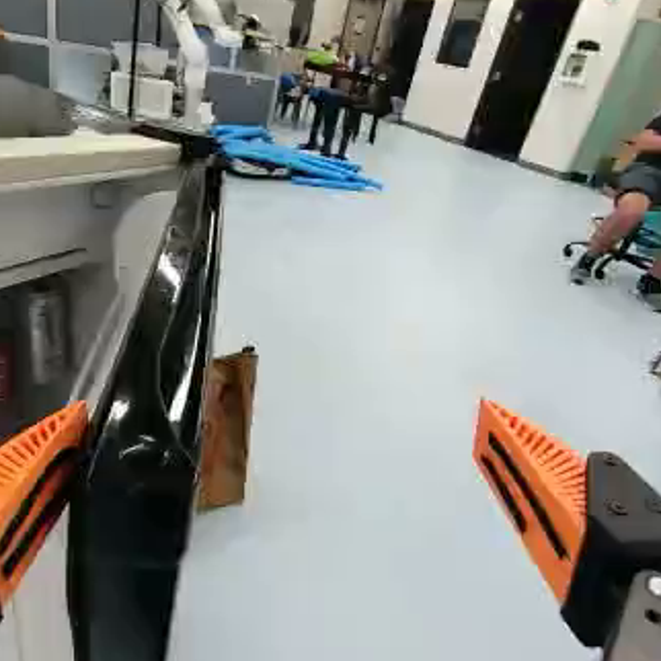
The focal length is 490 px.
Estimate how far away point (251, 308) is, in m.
1.909
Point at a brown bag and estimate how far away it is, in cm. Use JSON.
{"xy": [228, 397], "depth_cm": 107.0}
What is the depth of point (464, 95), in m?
7.264
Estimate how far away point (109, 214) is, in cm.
58.8
